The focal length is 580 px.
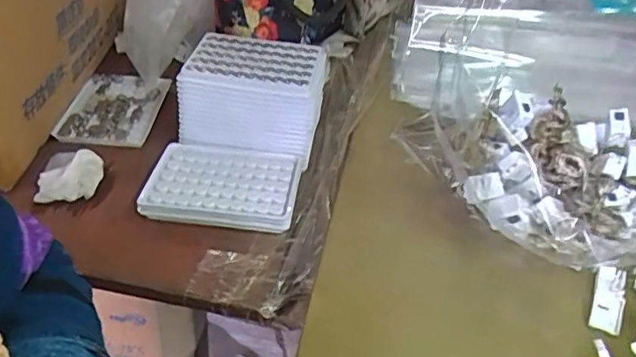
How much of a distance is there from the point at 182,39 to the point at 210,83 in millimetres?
195

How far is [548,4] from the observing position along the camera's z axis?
785 mm

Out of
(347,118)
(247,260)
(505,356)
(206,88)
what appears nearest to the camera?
(505,356)

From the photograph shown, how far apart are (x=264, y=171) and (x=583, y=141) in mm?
273

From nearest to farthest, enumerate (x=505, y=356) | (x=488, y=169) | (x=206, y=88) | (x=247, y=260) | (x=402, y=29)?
1. (x=505, y=356)
2. (x=488, y=169)
3. (x=247, y=260)
4. (x=206, y=88)
5. (x=402, y=29)

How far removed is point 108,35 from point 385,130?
0.38 metres

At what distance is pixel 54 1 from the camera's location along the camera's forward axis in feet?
1.86

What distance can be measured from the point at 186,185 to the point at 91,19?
10.03 inches

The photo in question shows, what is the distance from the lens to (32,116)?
540mm

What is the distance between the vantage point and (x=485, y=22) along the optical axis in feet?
2.28

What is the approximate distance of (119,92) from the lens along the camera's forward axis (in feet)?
2.12

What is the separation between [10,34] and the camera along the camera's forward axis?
485 millimetres

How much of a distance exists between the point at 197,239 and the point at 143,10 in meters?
0.29

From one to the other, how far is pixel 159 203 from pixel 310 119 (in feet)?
0.51

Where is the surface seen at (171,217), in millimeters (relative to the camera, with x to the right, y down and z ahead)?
(-123, 33, 490)

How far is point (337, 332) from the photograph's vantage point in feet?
1.22

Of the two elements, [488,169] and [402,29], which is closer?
[488,169]

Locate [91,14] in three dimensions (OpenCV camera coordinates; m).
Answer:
(-0.247, -0.179, 0.639)

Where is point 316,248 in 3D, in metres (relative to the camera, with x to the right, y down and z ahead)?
(-0.002, 0.058, 0.482)

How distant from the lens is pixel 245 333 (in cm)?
112.3

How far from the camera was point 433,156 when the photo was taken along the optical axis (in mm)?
511

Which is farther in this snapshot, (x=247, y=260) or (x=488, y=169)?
(x=247, y=260)

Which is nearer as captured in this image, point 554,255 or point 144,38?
point 554,255
